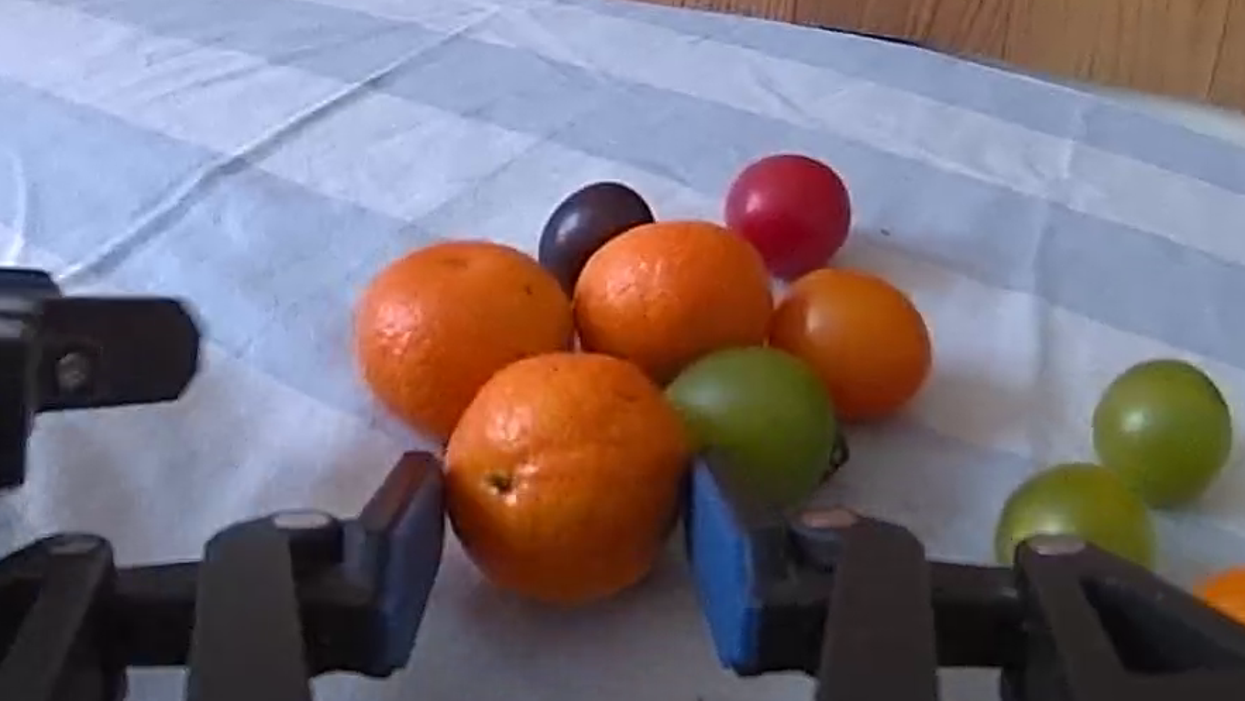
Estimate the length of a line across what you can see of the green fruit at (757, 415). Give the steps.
Physical size ~ 3.1 cm
Opposite edges: (700, 358), (824, 482)
Apparent size = sqrt((824 - 700)**2 + (482 - 358)**2) = 175 px
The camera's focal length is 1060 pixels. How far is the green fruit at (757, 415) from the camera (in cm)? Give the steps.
Distance = focal length * physical size / apparent size = 1060 * 3.1 / 175 = 18.8 cm
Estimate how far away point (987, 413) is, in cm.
20.4
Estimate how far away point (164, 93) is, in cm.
33.7
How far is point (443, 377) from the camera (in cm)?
18.2
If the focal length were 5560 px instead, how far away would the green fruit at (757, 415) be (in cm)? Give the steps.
Distance = focal length * physical size / apparent size = 5560 * 3.1 / 175 = 98.5 cm
